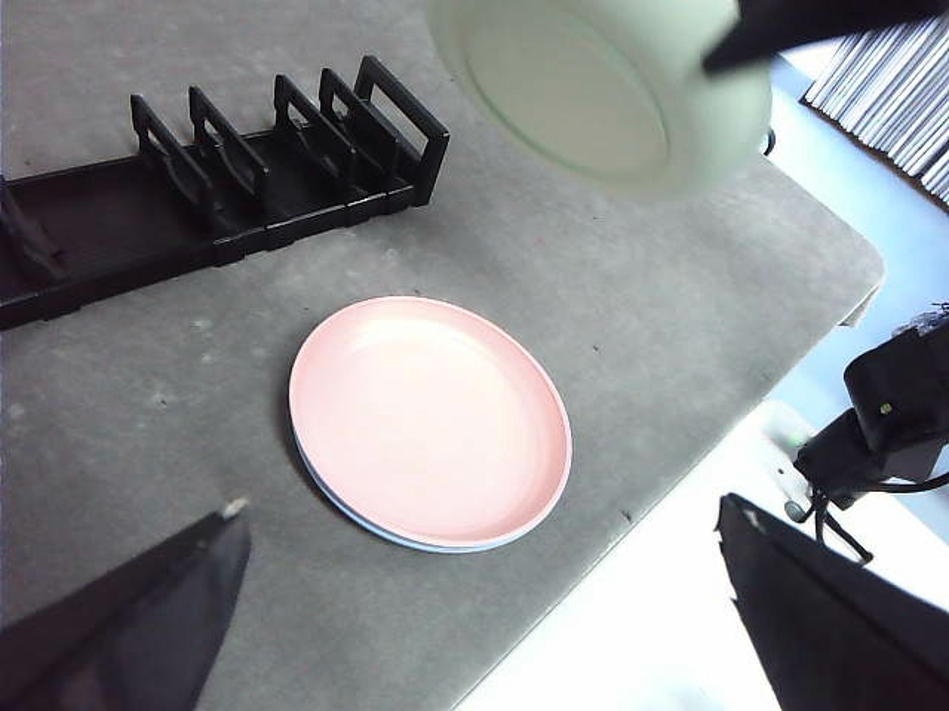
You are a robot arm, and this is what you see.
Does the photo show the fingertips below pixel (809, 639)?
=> no
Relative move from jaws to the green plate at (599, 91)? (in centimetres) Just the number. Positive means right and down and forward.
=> [5.6, -7.7, 26.2]
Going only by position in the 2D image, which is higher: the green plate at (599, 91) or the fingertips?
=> the green plate at (599, 91)
